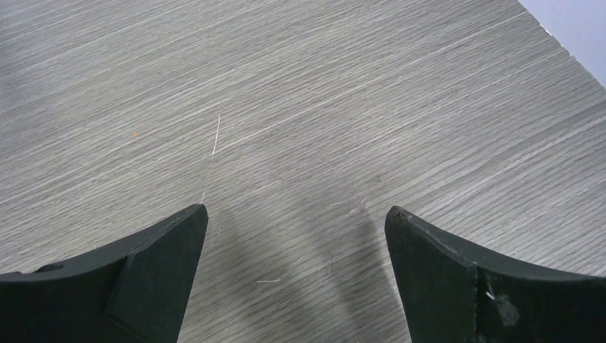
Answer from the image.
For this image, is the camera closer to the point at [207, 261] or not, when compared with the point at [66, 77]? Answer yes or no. yes
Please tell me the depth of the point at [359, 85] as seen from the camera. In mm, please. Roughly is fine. Looks like 205 mm.
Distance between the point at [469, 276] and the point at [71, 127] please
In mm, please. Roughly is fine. Just about 239 mm.
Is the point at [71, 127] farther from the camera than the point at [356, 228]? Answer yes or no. yes
